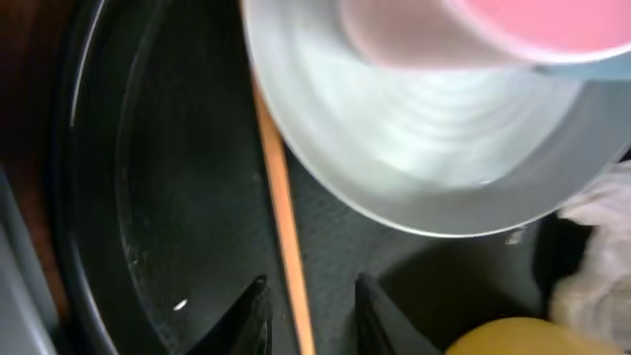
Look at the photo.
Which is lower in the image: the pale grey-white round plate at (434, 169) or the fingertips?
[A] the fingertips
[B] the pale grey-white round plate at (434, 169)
A
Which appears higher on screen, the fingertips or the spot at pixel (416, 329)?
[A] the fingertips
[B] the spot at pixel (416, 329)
A
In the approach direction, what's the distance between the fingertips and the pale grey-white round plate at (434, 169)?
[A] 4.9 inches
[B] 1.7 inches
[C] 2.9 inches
C
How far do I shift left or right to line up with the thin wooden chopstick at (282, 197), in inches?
0.6 inches left
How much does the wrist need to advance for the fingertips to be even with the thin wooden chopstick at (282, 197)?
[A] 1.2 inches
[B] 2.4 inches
B
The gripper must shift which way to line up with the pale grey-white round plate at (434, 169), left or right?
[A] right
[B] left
A
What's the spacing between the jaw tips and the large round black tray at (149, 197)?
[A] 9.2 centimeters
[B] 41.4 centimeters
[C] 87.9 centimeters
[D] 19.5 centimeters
A
